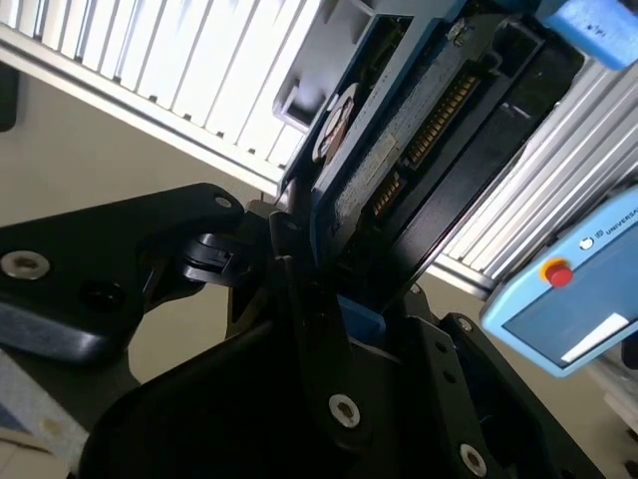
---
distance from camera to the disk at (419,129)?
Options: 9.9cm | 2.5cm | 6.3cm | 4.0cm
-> 9.9cm
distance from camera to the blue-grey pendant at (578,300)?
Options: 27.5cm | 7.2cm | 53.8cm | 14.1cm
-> 53.8cm
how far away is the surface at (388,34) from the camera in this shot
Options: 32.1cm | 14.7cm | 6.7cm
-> 14.7cm
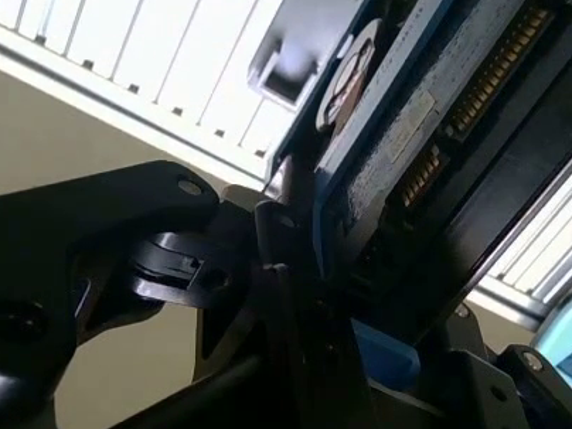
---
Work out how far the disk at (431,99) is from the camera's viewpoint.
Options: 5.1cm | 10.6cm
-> 10.6cm
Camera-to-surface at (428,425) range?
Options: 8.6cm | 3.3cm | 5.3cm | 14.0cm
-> 8.6cm
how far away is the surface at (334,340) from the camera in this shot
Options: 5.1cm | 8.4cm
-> 8.4cm
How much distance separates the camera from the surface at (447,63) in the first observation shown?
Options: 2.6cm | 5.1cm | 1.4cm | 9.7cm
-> 9.7cm
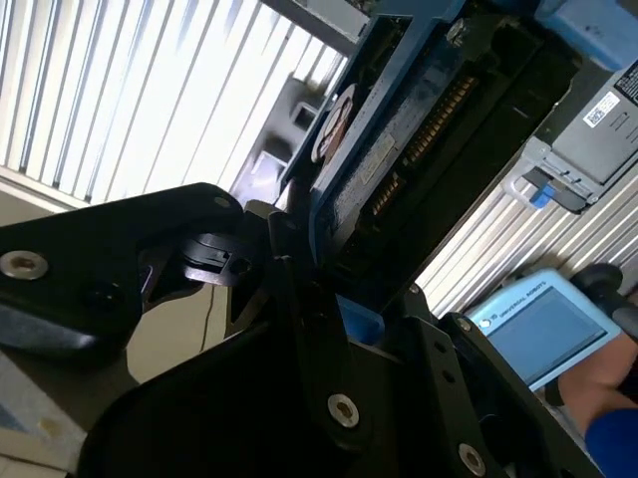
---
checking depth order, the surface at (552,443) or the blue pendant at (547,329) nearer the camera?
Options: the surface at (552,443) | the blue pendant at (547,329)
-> the surface at (552,443)
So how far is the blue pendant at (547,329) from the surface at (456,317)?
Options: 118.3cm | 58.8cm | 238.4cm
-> 58.8cm
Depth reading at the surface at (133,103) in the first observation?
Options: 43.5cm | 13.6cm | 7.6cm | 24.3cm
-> 43.5cm
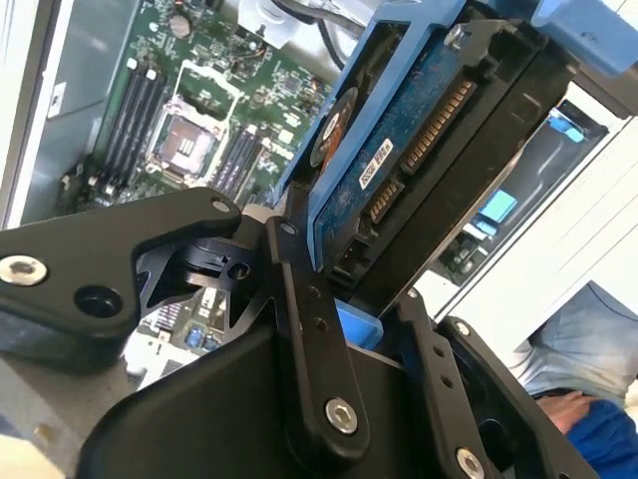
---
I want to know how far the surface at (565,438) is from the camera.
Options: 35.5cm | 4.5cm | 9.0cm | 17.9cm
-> 9.0cm
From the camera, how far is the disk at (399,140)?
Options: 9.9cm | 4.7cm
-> 9.9cm
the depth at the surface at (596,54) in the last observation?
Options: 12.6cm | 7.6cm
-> 7.6cm
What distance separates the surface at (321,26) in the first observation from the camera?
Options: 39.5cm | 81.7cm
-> 39.5cm
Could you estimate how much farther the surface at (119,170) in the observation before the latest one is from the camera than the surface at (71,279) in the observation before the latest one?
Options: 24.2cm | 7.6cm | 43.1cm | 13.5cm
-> 43.1cm
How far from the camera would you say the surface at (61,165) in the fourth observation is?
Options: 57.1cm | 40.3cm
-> 40.3cm
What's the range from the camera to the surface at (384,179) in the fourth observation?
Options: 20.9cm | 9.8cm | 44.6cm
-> 9.8cm
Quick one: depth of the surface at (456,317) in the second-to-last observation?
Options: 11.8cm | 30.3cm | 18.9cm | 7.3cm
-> 11.8cm
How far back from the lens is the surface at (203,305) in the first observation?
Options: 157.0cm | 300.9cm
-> 157.0cm
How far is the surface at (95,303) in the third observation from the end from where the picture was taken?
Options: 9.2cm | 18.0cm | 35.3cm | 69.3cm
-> 9.2cm
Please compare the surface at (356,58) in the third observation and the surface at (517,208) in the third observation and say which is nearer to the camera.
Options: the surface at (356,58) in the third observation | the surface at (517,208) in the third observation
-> the surface at (356,58) in the third observation
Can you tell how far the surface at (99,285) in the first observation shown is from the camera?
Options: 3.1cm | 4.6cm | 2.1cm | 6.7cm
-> 6.7cm
